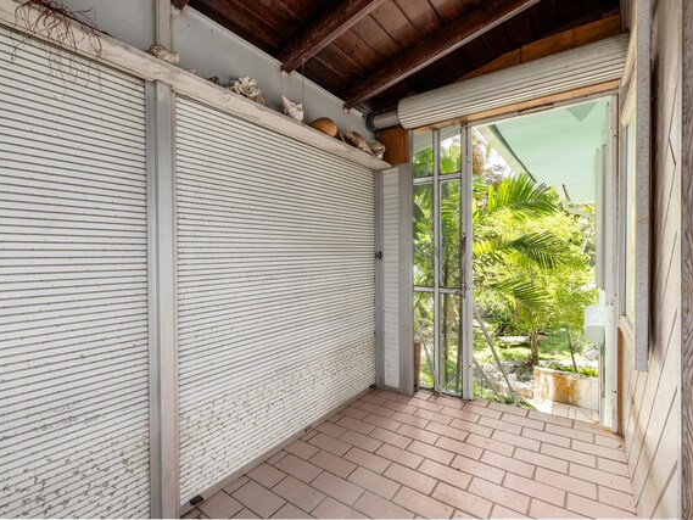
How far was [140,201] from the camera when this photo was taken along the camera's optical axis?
5.53 ft

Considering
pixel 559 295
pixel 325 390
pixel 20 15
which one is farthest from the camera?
pixel 559 295

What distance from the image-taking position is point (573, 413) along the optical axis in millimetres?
5240

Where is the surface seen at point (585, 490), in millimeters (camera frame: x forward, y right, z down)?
(2008, 1446, 1394)

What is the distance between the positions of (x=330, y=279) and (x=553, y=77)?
233 centimetres

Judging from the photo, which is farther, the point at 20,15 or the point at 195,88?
the point at 195,88

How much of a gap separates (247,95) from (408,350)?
2703 mm

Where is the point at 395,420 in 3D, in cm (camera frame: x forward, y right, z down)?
(288, 42, 140)

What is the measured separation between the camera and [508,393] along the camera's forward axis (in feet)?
16.2

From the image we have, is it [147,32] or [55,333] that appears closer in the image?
[55,333]

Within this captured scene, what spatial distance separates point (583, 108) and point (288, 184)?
256 centimetres

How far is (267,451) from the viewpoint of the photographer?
2360mm

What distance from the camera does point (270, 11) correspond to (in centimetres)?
209

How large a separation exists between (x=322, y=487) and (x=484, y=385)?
2309 millimetres

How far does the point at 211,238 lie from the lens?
2007 millimetres

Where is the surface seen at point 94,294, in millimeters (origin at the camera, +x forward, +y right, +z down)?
(1525, -1162, 157)

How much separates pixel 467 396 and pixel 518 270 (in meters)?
3.32

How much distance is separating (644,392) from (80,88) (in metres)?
3.14

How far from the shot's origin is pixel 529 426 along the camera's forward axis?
2741 mm

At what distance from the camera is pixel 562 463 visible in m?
2.26

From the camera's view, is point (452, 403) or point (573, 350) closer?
point (452, 403)

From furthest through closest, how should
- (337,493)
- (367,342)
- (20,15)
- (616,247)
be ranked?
(367,342) > (616,247) > (337,493) > (20,15)

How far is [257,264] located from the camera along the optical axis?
230cm
